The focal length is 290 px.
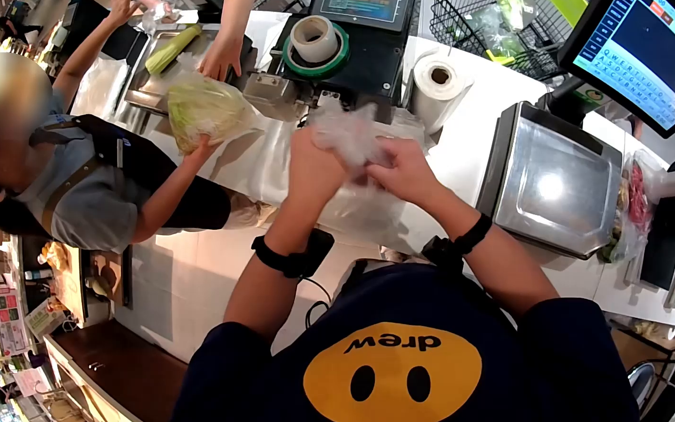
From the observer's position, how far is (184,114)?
22.77 inches

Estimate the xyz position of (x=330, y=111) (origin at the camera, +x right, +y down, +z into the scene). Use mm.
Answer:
(-9, -112, 317)

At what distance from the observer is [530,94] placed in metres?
0.665

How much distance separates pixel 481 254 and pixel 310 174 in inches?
9.98

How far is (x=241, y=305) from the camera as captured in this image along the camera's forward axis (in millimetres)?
367

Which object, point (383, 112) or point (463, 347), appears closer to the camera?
point (463, 347)

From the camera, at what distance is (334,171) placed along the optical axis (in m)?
0.329

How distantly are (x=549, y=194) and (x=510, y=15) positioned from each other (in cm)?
99.5

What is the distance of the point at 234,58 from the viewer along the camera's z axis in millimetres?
590

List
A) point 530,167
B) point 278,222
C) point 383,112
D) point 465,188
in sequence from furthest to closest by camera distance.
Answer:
1. point 465,188
2. point 530,167
3. point 383,112
4. point 278,222

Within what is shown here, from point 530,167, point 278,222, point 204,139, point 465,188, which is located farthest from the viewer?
point 465,188

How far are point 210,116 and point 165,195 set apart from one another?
9.55 inches

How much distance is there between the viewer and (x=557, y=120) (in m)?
0.601

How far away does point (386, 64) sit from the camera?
1.183 ft

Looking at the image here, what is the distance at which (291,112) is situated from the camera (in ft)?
1.349

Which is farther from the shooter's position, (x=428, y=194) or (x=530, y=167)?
(x=530, y=167)

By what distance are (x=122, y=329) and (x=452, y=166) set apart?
8.147 feet

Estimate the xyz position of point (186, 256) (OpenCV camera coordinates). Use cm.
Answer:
(-95.7, 29.9, 168.0)

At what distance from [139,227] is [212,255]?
111.3 centimetres

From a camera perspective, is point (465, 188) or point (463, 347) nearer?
point (463, 347)

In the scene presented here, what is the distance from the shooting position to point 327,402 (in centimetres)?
21.3

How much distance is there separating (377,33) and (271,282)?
370 millimetres

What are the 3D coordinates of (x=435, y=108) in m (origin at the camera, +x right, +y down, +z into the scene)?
(0.190, -0.198, 0.521)
